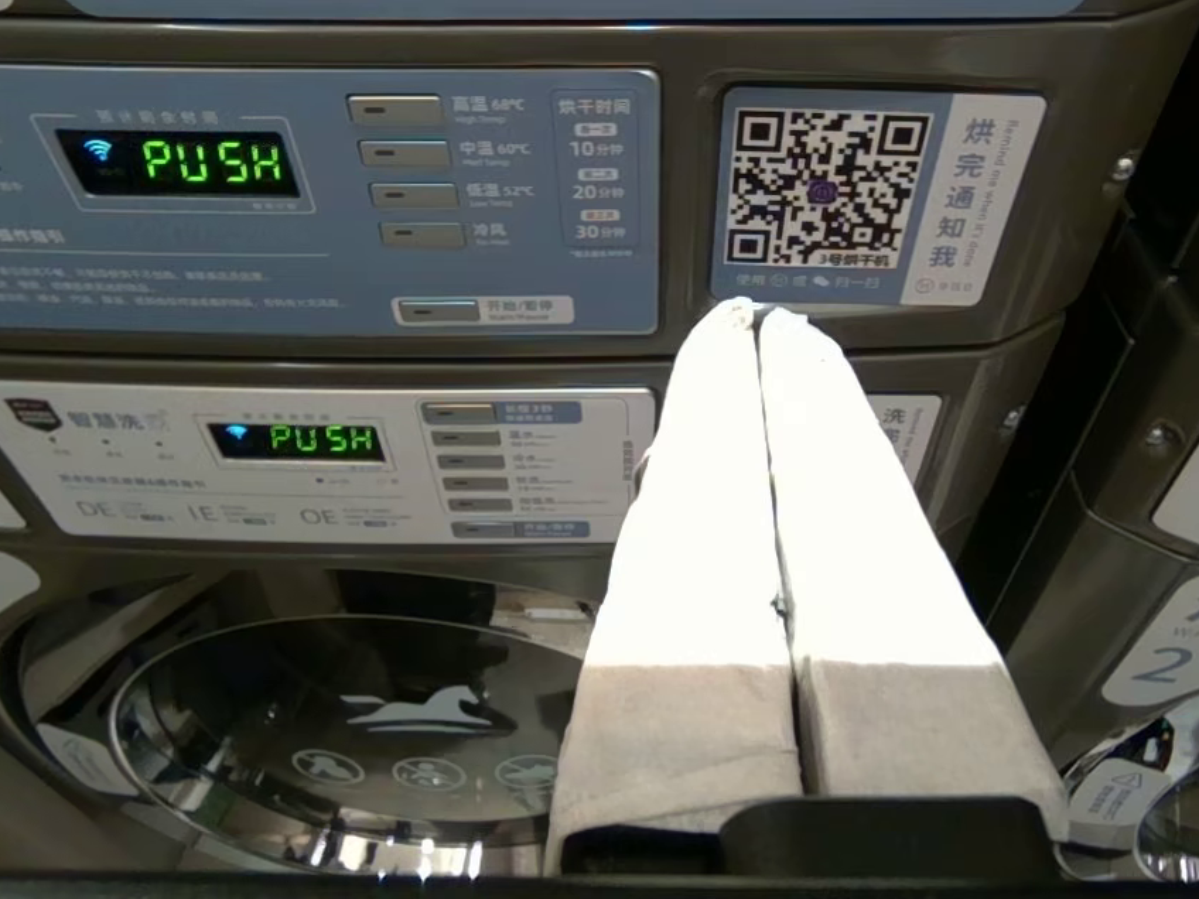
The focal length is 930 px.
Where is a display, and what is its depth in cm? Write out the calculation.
Pixel: (176, 163)
Edge pixels: (68, 163), (291, 165)
Apparent size = √((291 − 68)² + (165 − 163)²) = 223 px
Real size ≈ 7.1 cm
Depth = focal length × real size / apparent size = 930 × 7.1 / 223 = 29.6 cm
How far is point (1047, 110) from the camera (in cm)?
28.9
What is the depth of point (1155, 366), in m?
0.41
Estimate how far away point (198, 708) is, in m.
0.63
